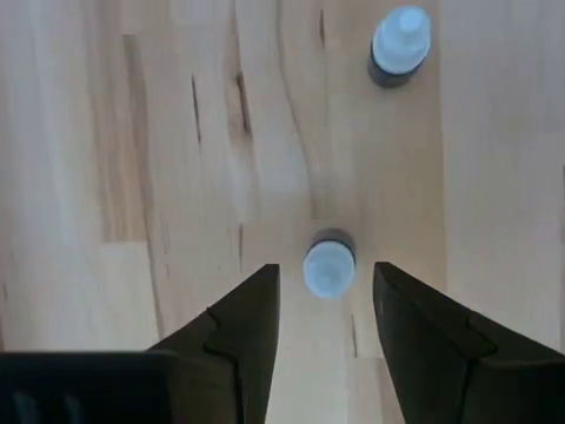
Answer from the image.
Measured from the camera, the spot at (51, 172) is 179 mm away.
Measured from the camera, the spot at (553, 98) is 139 mm away.
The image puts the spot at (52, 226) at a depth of 183 mm.
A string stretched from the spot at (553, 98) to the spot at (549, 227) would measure 49 mm.
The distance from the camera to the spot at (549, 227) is 144 mm.
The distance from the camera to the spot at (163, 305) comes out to 177 mm.
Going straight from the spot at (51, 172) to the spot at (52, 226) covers 26 mm.
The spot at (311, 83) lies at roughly 154 mm from the camera.
